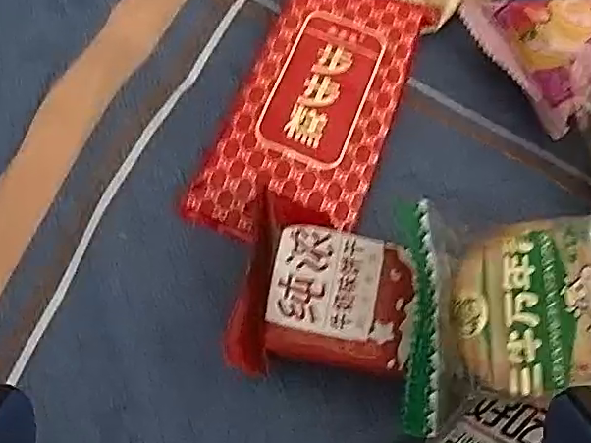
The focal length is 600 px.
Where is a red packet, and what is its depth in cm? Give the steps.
Location: (318, 99)
Endpoints: (240, 89), (383, 141)
Span in pixels = sqrt((383 - 240)**2 + (141 - 89)**2) = 152 px
Actual span ~ 5.5 cm
Depth = focal length * actual span / span in pixels = 600 * 5.5 / 152 = 21.7 cm
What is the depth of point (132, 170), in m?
0.21
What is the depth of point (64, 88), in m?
0.22
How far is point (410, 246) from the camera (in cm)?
17.0
